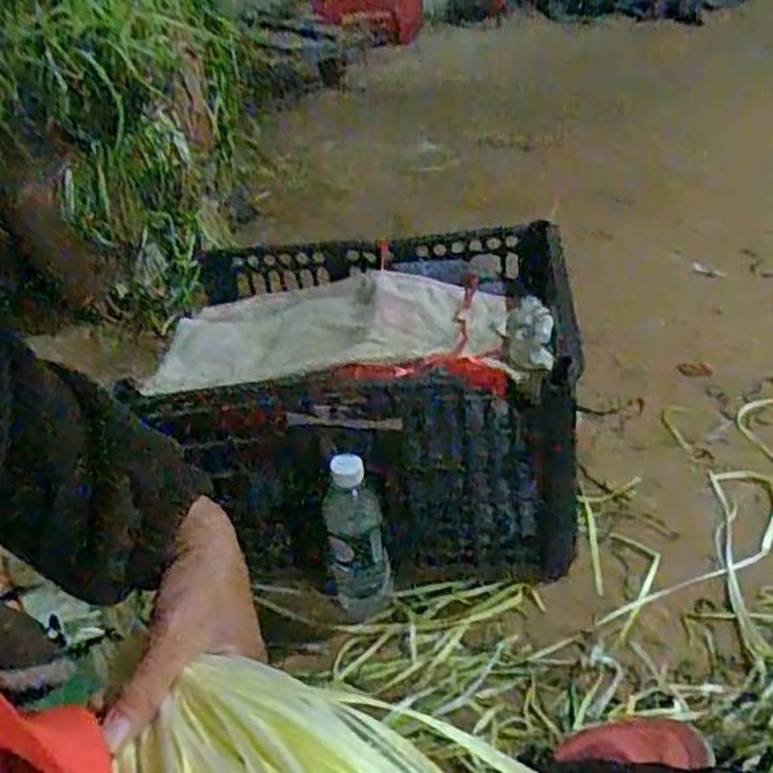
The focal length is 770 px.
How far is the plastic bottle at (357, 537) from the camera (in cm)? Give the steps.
Endpoints: (340, 453), (368, 617)
Real span ≈ 17.5 cm
Apparent span = √((368 − 340)² + (617 − 453)²) = 166 px
Distance from the camera = focal length × real span ÷ apparent span = 770 × 17.5 ÷ 166 = 81.2 cm
